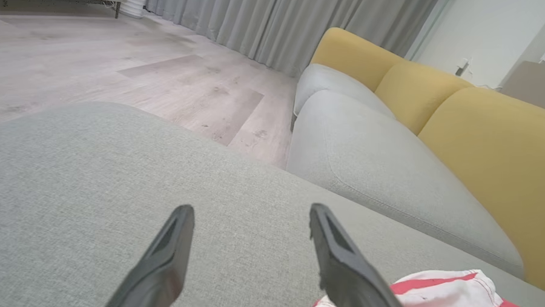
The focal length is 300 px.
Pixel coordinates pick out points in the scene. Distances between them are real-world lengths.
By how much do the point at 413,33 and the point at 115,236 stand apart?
151.26 inches

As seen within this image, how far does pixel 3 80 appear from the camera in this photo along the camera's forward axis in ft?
3.446

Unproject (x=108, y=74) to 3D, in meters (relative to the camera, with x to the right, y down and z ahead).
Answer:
(-0.828, -0.399, 1.488)

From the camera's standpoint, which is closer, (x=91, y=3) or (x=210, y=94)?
(x=210, y=94)

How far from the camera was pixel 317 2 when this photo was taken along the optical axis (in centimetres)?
342.6

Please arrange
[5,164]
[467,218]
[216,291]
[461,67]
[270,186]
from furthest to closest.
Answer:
[461,67], [467,218], [270,186], [5,164], [216,291]

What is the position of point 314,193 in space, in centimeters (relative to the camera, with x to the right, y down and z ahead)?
(6.3, 6.1, 44.8)

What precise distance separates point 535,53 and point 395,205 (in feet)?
5.209

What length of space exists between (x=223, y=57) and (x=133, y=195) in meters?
2.937

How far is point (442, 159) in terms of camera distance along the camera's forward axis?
1321mm

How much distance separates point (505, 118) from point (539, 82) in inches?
23.19

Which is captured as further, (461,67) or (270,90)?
(270,90)

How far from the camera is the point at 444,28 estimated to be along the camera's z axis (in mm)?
2838

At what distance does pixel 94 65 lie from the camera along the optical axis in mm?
1523

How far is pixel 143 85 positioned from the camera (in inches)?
61.30

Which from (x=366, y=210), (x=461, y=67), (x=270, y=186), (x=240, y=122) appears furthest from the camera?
(x=461, y=67)

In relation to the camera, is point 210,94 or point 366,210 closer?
point 366,210

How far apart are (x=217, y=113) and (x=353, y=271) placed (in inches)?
63.69

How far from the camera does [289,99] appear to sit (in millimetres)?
2632

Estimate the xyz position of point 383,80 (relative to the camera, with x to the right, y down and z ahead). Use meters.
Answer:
(0.937, -0.607, 2.670)

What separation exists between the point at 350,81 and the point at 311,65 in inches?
17.34

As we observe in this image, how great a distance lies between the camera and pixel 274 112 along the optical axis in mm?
2104

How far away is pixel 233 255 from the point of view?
0.839 ft
